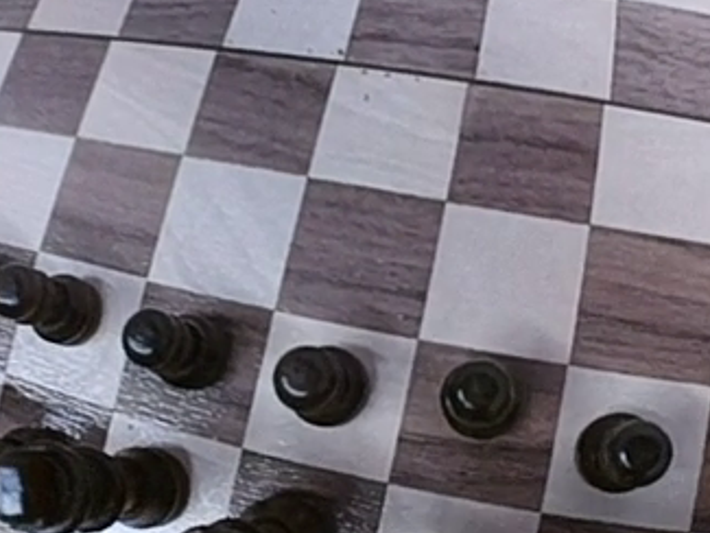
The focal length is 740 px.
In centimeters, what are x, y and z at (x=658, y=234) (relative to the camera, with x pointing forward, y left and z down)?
(14.5, -6.3, -0.6)

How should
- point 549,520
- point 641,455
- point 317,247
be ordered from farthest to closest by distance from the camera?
1. point 317,247
2. point 549,520
3. point 641,455

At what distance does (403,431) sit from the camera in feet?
0.475

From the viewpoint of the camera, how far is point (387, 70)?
0.164 metres

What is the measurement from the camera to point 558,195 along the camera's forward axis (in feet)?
0.495

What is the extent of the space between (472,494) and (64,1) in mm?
162

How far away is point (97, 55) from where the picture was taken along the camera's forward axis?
17.8 centimetres

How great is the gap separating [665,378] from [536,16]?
0.087m

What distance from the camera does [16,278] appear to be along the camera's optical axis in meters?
0.137

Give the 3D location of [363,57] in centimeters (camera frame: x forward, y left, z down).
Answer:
(16.6, -0.2, -4.8)

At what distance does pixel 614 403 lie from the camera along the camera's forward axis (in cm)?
13.9

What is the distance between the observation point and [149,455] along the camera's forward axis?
0.472ft

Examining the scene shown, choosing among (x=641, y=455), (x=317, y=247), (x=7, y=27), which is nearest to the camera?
(x=641, y=455)

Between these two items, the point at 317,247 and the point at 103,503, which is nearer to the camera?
the point at 103,503

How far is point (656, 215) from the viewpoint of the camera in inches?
5.75

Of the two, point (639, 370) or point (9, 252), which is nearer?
point (639, 370)

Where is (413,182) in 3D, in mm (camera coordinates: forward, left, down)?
(156, -12, -18)

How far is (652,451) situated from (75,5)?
0.575 feet

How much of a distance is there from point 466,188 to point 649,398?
5.8 centimetres

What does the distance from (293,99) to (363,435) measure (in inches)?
2.99

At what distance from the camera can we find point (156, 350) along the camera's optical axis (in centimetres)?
13.0

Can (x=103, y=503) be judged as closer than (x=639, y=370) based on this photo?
Yes

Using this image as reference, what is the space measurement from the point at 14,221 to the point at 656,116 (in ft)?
0.502
